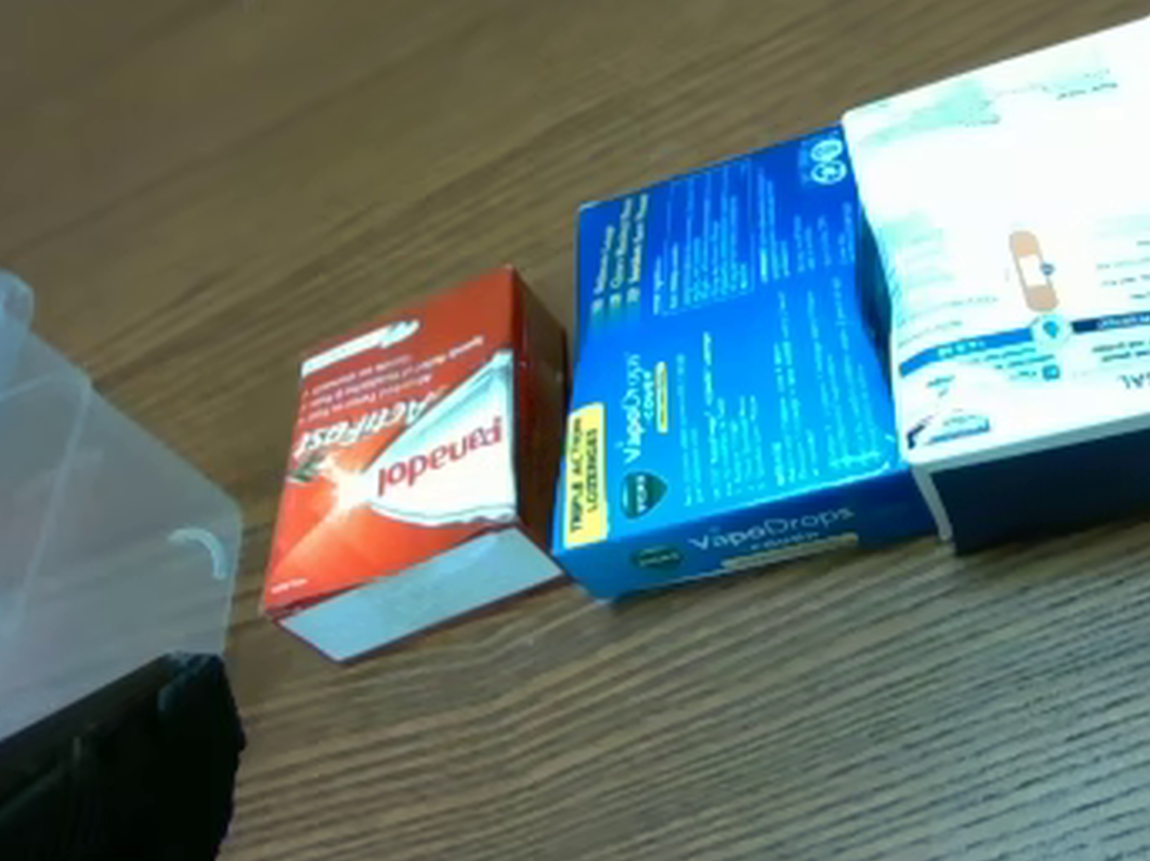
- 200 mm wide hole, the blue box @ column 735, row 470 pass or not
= Yes
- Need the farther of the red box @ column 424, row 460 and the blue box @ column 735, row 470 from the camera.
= red box
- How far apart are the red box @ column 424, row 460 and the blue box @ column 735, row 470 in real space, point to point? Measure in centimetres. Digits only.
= 8.2
